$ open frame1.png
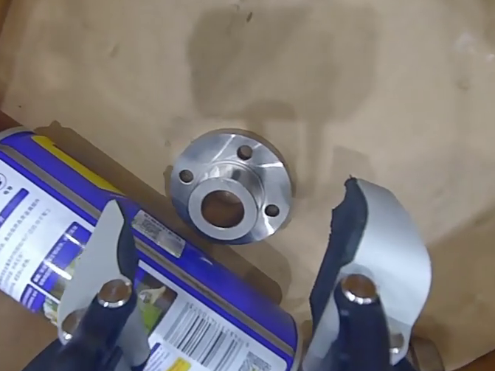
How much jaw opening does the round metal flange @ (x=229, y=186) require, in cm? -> That'd be about 5.0 centimeters.
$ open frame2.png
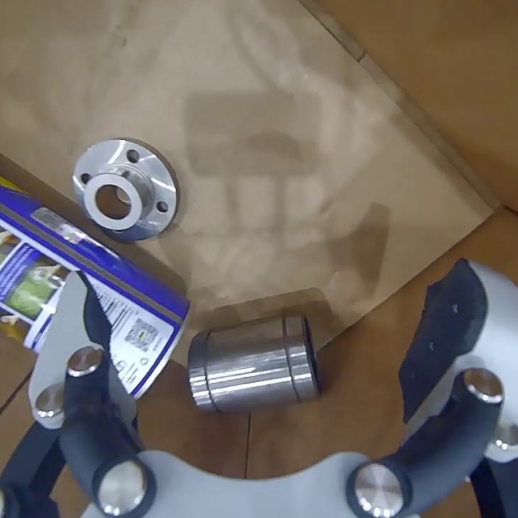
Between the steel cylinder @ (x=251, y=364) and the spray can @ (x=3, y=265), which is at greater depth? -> My answer is the steel cylinder.
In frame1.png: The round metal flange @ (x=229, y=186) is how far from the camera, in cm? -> The camera is 14.6 centimeters from the round metal flange @ (x=229, y=186).
